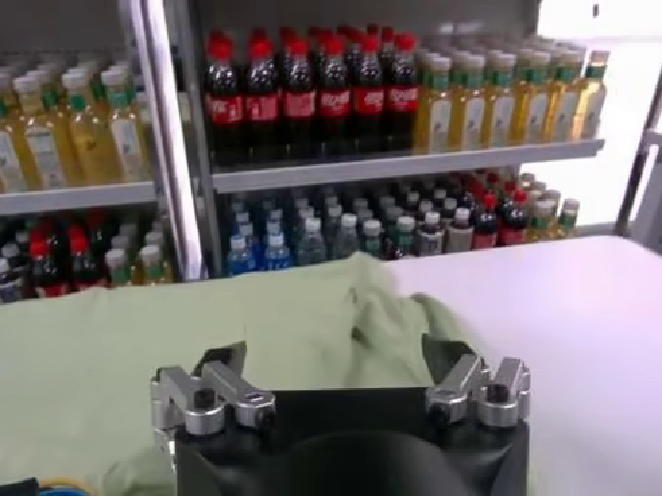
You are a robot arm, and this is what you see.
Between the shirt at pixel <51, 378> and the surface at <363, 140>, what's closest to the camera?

The shirt at pixel <51, 378>.

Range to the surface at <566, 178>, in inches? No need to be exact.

The camera is 66 inches from the surface at <566, 178>.

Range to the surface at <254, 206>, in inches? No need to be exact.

Looks like 45 inches.

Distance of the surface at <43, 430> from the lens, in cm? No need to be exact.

Roughly 26 centimeters.

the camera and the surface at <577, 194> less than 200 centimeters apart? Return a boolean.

true

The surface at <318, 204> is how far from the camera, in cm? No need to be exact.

111 centimeters.

